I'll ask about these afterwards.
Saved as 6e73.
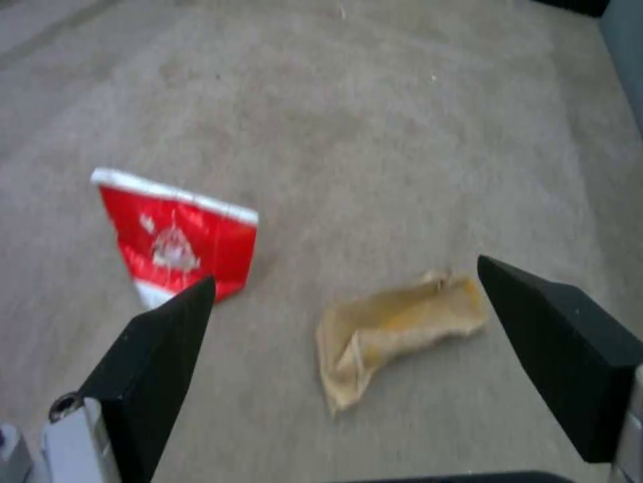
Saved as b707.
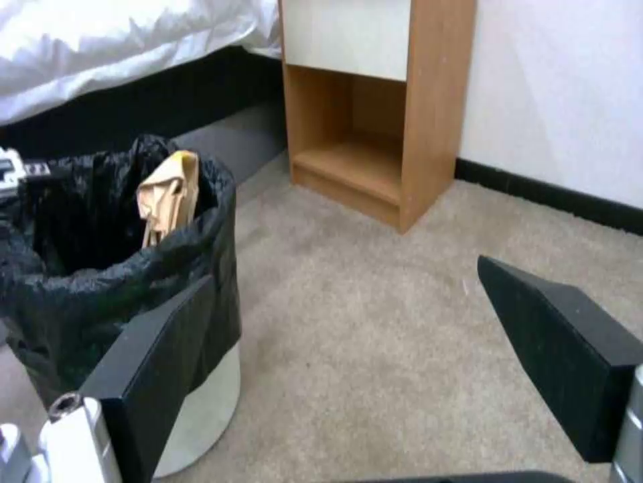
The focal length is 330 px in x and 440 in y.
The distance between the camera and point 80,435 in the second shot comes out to 6.5cm.
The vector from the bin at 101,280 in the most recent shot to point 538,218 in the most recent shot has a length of 91.5cm.
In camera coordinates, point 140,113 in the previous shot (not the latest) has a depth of 51.0cm.
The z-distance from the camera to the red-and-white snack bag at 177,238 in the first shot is 32.5cm.
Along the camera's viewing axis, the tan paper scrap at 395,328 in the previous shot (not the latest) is 30.7cm out.
